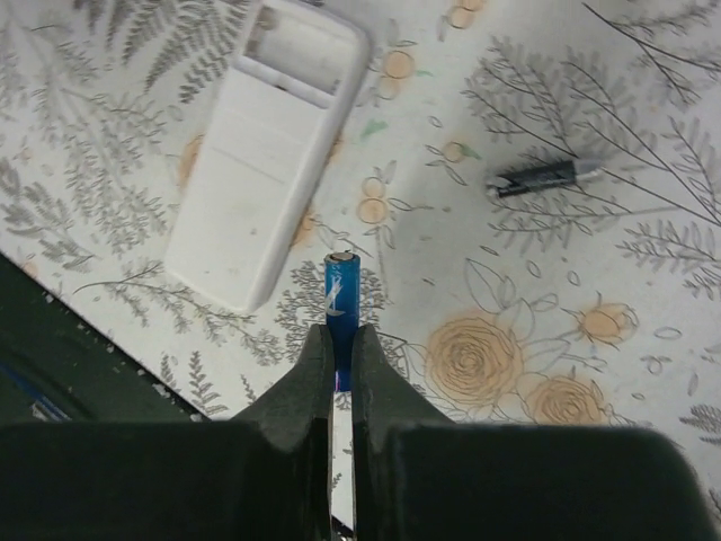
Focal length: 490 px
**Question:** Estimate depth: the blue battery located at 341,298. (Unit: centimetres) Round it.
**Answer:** 14cm

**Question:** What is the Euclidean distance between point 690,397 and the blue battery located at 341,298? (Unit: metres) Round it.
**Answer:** 0.15m

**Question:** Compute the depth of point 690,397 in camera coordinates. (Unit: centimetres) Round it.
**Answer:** 19cm

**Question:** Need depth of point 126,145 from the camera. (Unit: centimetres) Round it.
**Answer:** 24cm

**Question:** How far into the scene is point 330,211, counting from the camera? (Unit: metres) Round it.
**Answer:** 0.22m

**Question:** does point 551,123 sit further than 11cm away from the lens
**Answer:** Yes

